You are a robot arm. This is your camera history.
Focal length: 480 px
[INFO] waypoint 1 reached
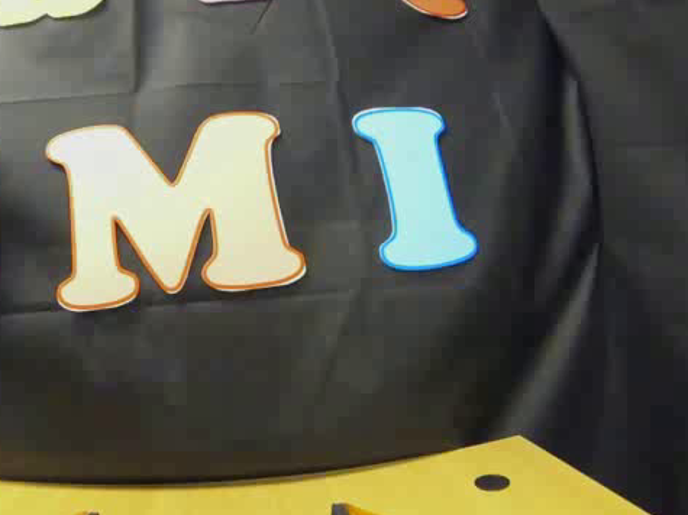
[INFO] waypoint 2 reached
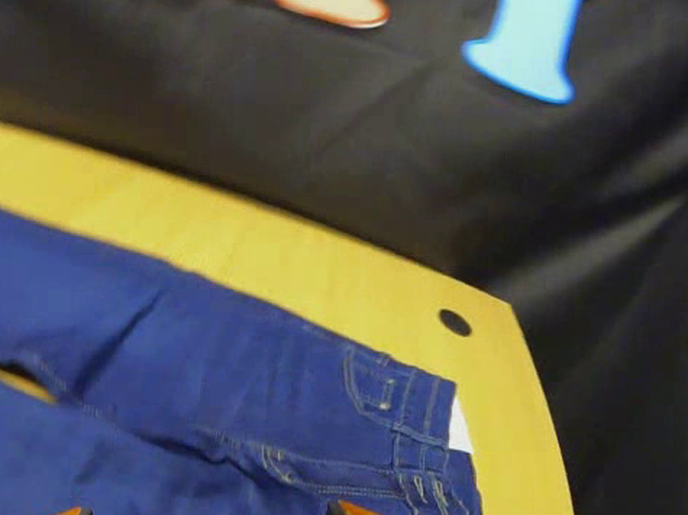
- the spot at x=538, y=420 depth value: 0.49 m
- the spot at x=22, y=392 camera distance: 0.25 m
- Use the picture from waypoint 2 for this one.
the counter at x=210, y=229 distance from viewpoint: 0.60 m
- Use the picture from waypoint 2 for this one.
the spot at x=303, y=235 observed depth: 0.69 m
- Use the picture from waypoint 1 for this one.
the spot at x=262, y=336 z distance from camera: 0.66 m
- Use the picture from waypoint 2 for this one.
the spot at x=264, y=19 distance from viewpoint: 0.57 m
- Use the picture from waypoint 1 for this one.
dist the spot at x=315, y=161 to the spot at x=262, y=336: 0.31 m
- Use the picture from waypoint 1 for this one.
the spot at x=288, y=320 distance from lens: 0.67 m
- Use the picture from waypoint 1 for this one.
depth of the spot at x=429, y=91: 0.80 m
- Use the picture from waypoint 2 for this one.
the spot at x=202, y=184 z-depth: 0.72 m
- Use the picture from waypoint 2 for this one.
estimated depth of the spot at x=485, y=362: 0.56 m
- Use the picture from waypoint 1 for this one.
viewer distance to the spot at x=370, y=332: 0.70 m
